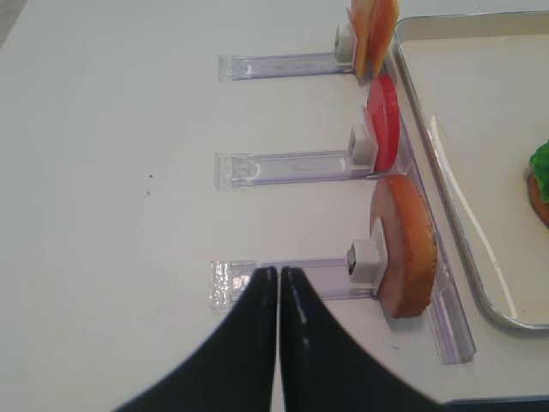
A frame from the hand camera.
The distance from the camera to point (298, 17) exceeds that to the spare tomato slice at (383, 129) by 212 mm.
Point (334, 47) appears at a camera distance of 492 mm.
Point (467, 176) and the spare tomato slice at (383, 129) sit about 94 mm from each other.
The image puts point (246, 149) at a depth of 432 mm.
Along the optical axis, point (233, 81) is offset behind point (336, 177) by 97 mm.
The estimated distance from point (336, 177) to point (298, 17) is 274 mm.
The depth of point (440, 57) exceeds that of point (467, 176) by 101 mm.
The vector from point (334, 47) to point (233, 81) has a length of 124 mm.
